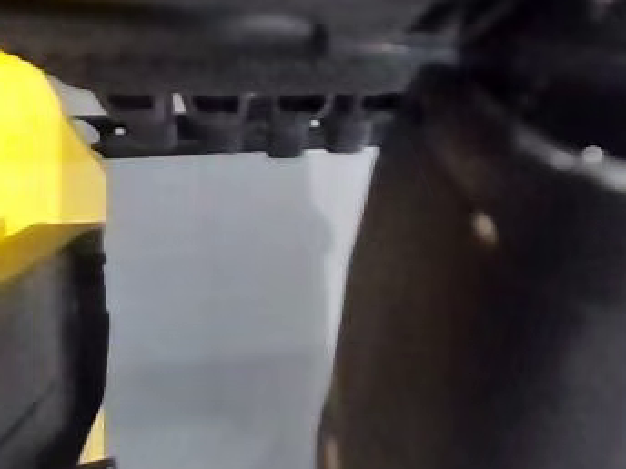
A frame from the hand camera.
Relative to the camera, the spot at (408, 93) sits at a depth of 0.059 m.
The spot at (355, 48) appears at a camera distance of 0.051 m.
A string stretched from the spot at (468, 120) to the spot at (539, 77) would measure 0.007 m.
